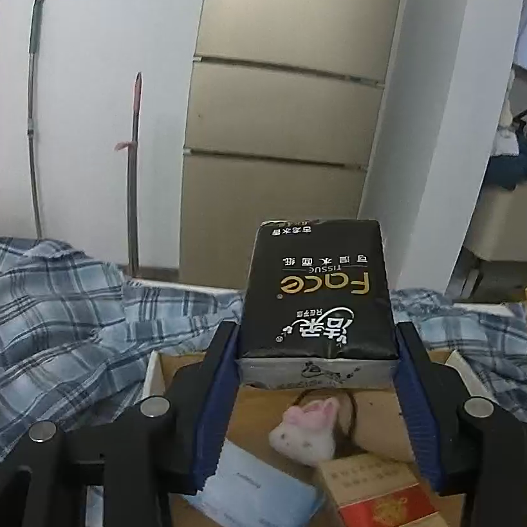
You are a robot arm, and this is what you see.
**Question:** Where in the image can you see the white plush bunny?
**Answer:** x=307, y=429

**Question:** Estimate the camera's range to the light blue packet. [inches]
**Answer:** 6.8

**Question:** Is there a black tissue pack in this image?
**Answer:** yes

